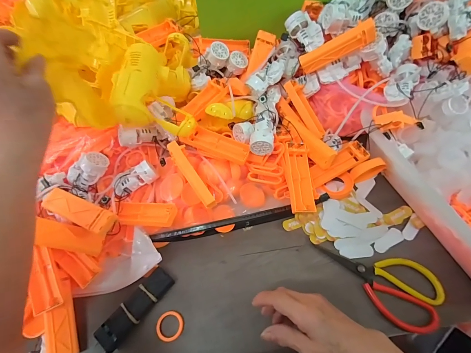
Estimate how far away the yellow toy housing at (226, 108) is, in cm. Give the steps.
Edges: (205, 110), (253, 109)
True size ≈ 8.1 cm
Apparent size = √((253 − 205)² + (110 − 109)²) = 48 px
Focal length ≈ 250 px
Distance = focal length × true size / apparent size = 250 × 8.1 / 48 = 42.2 cm
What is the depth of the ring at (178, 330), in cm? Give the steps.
Edges: (170, 310), (170, 342)
True size ≈ 4.3 cm
Apparent size = 342 − 310 = 32 px
Distance = focal length × true size / apparent size = 250 × 4.3 / 32 = 33.6 cm
